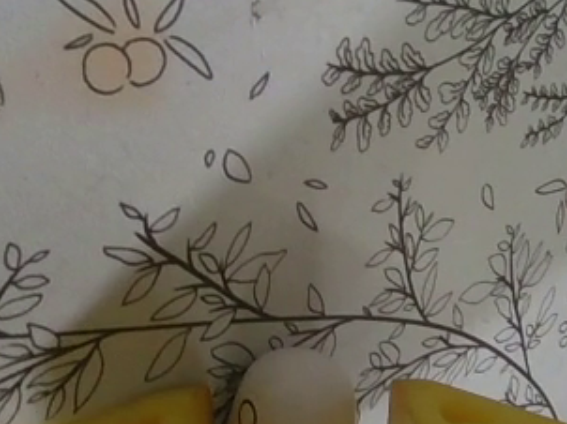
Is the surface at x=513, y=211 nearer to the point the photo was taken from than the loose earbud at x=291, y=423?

no

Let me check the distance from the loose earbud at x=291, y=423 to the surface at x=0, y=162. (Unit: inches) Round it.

2 inches

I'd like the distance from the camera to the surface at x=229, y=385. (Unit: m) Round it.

0.10 metres

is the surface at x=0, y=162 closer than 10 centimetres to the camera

yes

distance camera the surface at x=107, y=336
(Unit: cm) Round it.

8 centimetres

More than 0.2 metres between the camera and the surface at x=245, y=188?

no

